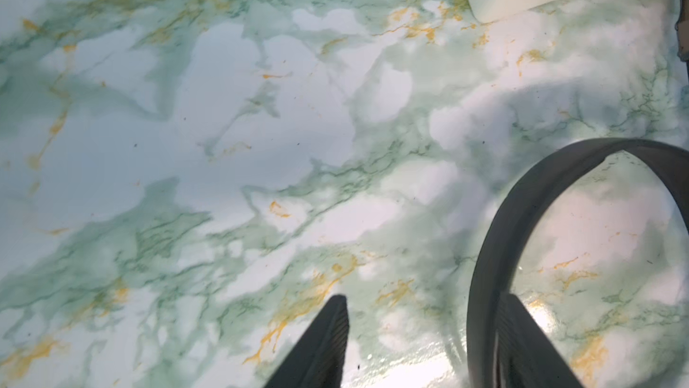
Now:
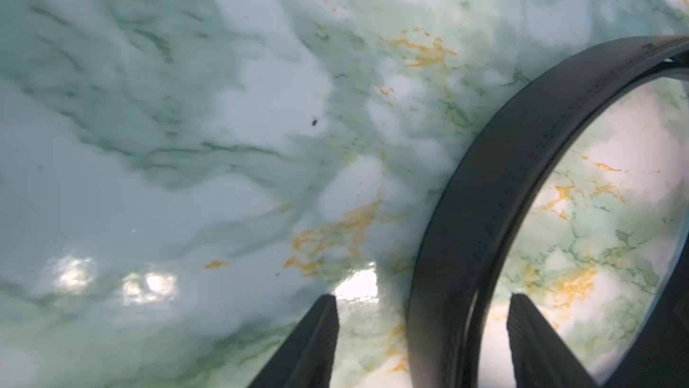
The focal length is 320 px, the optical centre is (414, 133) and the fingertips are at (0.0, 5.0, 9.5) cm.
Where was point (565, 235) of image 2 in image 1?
[555, 328]
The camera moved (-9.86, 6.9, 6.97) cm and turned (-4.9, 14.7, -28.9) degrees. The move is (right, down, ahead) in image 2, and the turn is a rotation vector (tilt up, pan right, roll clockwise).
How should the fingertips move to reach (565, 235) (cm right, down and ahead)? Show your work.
Same point in image 1: (555, 328)
Lens distortion: small
Without the rotation = (555, 328) rotated by (4.9, -14.7, 28.9) degrees = (371, 307)
Parallax in x = 371 - 565 = -194 px
Pixels from centre = 371 - 414 = -43 px
Depth = (focal length * move right - pixels from centre * move ahead) / parallax = (320 * (-9.86) - (-43) * 6.97) / (-194) = (-3155.2 - (-299.71)) / (-194) = -2855.49 / (-194) = 14.7 cm
Right of the camera ≈ 6.9 cm
Down from the camera ≈ 4.4 cm
From the fingertips = (right, down, depth) - fingertips = (6.9, 4.4, 14.7) - (0.0, 5.0, 9.5) = (6.9, -0.6, 5.2) cm
If I closed now, would that point be between the fingertips? no
